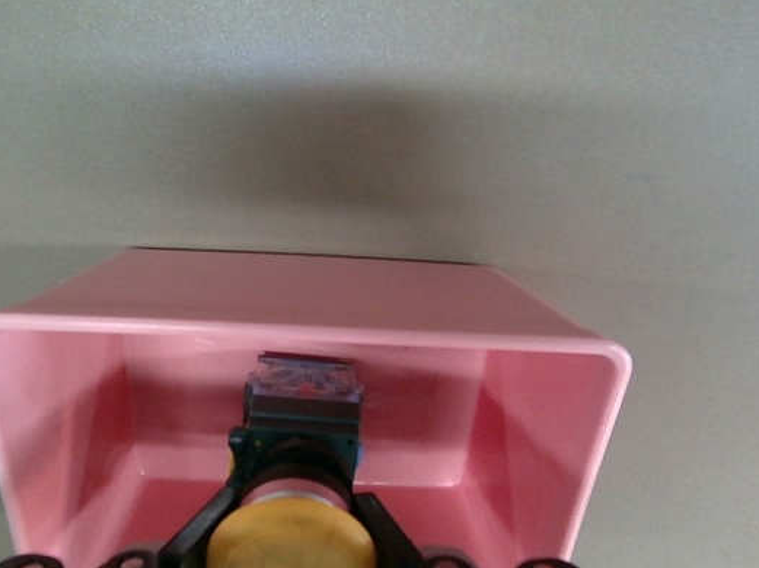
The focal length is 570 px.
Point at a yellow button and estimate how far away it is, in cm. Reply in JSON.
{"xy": [292, 562], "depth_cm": 12.0}
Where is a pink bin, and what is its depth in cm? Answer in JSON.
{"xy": [109, 377], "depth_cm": 18.5}
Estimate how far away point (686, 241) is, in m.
0.19
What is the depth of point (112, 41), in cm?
15.8
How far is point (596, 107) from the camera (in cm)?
17.0
